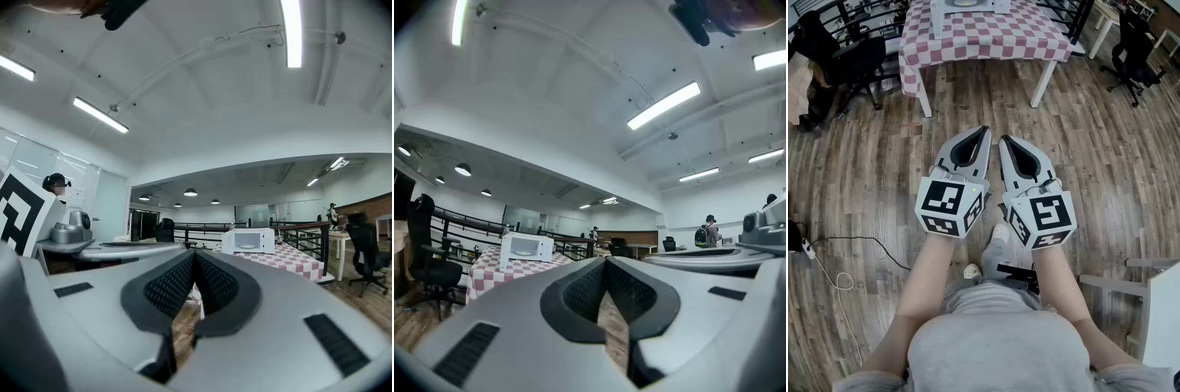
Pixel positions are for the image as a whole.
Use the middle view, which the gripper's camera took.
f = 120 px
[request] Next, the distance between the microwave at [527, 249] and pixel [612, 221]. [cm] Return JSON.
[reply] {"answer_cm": 544.7}
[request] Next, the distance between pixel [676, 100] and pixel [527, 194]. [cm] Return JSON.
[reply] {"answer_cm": 687.2}
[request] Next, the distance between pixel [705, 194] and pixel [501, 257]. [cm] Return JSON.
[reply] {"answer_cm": 556.6}
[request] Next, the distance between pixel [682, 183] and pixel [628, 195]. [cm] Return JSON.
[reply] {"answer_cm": 270.0}
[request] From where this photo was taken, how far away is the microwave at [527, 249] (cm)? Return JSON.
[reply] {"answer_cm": 115.4}
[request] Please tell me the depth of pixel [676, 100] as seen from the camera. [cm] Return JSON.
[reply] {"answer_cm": 108.0}
